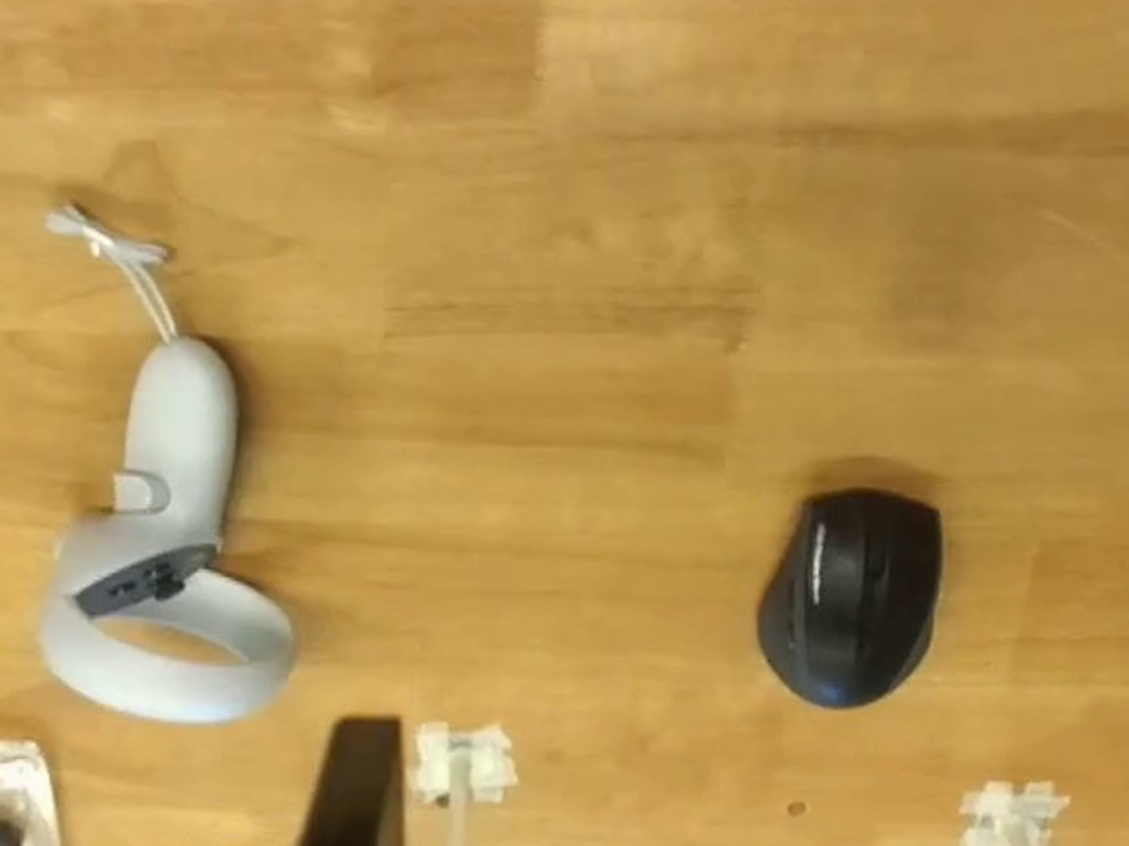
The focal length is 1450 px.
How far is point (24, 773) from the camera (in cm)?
64.9
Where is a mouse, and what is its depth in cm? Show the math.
Position in the image: (851, 601)
Edge pixels: (831, 707), (867, 487)
Size in the image = sqrt((867 - 831)^2 + (707 - 487)^2) = 223 px
Actual size: about 9.2 cm
Distance from the camera = focal length * actual size / size in the image = 1450 * 9.2 / 223 = 59.8 cm
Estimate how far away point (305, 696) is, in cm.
62.8
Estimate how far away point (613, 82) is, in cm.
48.9
